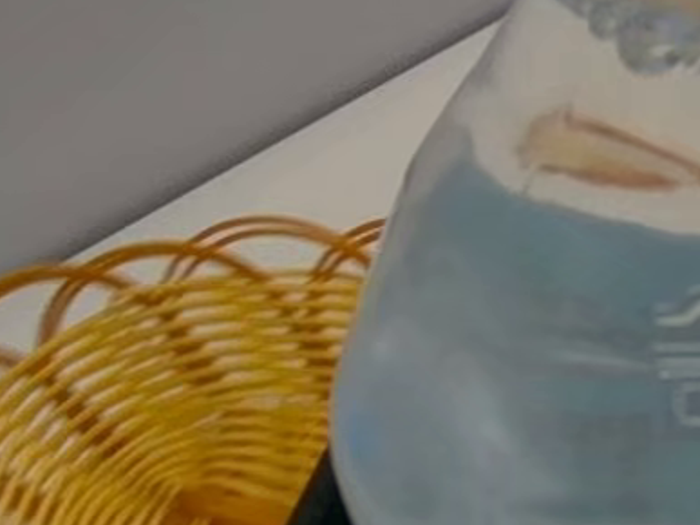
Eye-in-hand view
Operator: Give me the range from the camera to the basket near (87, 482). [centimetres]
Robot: ~29.1cm
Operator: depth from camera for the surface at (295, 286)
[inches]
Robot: ~11.5in
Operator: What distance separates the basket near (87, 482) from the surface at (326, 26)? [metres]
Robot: ~0.176m
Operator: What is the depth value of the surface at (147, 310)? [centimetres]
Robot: ~29.9cm
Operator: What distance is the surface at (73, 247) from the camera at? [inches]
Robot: ~15.6in
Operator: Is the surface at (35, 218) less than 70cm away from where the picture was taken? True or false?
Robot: true
